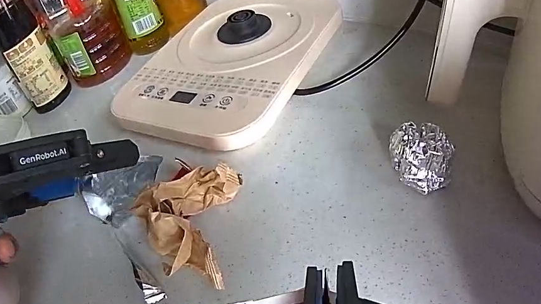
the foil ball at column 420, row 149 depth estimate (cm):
23.3
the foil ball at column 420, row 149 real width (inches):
1.6
